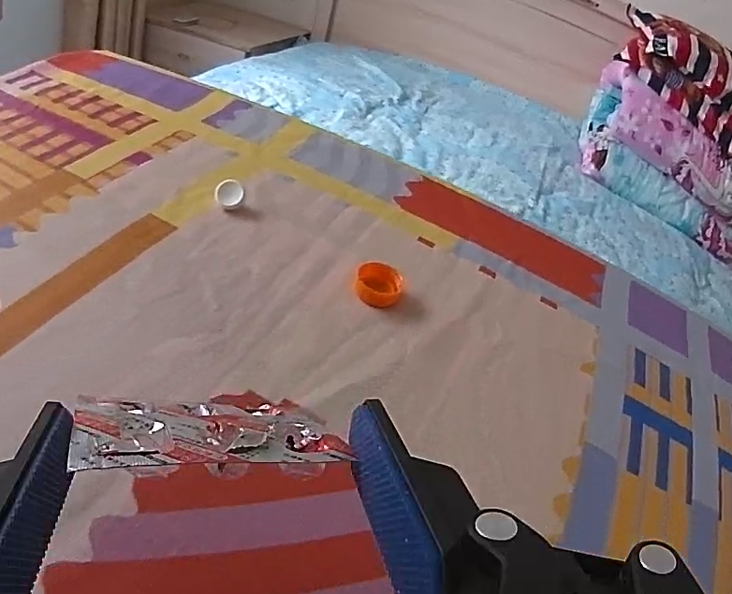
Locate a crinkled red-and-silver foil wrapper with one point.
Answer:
(209,431)

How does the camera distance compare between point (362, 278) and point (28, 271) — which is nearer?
point (28, 271)

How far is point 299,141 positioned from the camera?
488mm

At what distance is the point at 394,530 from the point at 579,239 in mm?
1167

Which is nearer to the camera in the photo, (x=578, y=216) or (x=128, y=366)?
(x=128, y=366)

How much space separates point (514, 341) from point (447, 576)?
301mm

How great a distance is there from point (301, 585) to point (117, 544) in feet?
0.25

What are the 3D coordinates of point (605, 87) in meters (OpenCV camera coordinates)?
(0.794, -0.636, 1.641)

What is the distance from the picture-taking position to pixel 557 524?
0.27m

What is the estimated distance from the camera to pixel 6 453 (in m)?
0.21

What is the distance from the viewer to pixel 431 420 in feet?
0.97

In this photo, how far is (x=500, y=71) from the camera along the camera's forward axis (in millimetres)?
1839

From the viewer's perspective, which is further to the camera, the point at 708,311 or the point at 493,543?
the point at 708,311

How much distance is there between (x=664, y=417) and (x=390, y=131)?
105.7cm

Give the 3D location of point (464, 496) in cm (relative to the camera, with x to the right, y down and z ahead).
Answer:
(1.8, 3.3, 9.2)

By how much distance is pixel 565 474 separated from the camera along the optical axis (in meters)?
0.29

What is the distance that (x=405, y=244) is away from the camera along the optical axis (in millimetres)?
412

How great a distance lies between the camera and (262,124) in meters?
0.50
